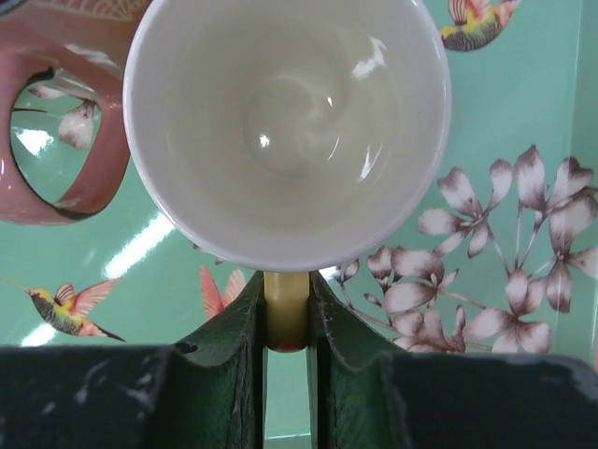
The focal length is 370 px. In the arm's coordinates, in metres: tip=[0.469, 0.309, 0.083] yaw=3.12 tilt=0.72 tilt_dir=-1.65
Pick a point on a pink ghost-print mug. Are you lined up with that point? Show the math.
Pink ghost-print mug: pixel (69, 41)
Where the gripper would land if lowered vertically: (289, 277)
Offset right in the image ~ -0.056 m
Offset up in the image ~ 0.074 m
Image right, in the arm's axes = (cos(yaw), sin(yaw)) = (cos(3.12), sin(3.12)) = (-1.000, 0.022)
Image up, in the arm's axes = (-sin(yaw), cos(yaw)) = (-0.022, -1.000)
Move = offset right * image right + offset up * image up = -0.056 * (-1.000, 0.022) + 0.074 * (-0.022, -1.000) = (0.054, -0.075) m
Goal = tip + move = (0.469, 0.309) + (0.054, -0.075) = (0.523, 0.234) m
Distance to move = sqrt(0.054**2 + (-0.075)**2) = 0.092 m
Lined up (within 0.02 m)? 0.092 >= 0.02, so no
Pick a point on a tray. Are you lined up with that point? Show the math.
Tray: pixel (511, 287)
Where the gripper would land if lowered vertically: (289, 277)
Offset right in the image ~ 0.133 m
Offset up in the image ~ -0.023 m
Image right, in the arm's axes = (cos(yaw), sin(yaw)) = (cos(3.12), sin(3.12)) = (-1.000, 0.022)
Image up, in the arm's axes = (-sin(yaw), cos(yaw)) = (-0.022, -1.000)
Move = offset right * image right + offset up * image up = 0.133 * (-1.000, 0.022) + (-0.023) * (-0.022, -1.000) = (-0.132, 0.026) m
Goal = tip + move = (0.469, 0.309) + (-0.132, 0.026) = (0.337, 0.335) m
Distance to move = sqrt((-0.132)**2 + 0.026**2) = 0.135 m
Lined up (within 0.02 m)? 0.135 >= 0.02, so no
